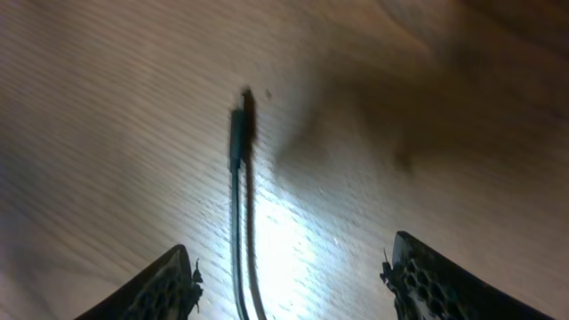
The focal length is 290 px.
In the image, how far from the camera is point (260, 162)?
0.470ft

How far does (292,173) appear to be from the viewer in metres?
0.14

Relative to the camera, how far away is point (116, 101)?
0.510ft

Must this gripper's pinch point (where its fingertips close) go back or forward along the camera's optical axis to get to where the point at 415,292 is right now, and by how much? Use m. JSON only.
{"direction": "back", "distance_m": 0.022}

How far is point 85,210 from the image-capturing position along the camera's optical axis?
0.570ft

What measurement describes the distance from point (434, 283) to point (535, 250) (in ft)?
0.30

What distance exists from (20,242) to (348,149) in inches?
8.74

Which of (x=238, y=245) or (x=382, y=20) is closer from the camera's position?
(x=382, y=20)

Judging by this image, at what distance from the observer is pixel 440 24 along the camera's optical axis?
116mm

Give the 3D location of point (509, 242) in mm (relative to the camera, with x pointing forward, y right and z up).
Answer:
(124, 99, -36)

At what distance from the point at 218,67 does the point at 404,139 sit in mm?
93

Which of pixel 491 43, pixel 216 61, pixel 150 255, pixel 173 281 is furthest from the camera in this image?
pixel 150 255

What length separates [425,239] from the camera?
132mm

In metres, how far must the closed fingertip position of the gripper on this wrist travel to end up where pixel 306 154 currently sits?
0.06

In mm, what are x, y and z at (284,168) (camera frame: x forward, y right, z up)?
(141, 2, -5)

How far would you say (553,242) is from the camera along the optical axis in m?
0.12

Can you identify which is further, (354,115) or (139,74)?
(139,74)

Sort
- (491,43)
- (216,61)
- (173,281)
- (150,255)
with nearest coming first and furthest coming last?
(173,281)
(491,43)
(216,61)
(150,255)

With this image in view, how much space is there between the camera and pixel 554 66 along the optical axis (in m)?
0.11

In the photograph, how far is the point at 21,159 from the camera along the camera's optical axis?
0.584 feet

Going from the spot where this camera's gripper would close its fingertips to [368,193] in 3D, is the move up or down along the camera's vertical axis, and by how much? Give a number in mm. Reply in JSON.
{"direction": "up", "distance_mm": 19}

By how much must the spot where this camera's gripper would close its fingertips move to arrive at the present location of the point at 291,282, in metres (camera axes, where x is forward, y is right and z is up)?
(0.057, 0.005, -0.030)

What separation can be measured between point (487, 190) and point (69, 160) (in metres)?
0.22

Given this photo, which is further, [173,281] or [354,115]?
[354,115]

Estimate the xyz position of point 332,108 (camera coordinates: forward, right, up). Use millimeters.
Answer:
(131, 23, 23)

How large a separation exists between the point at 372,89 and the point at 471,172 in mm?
55

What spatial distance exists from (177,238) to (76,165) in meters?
0.08
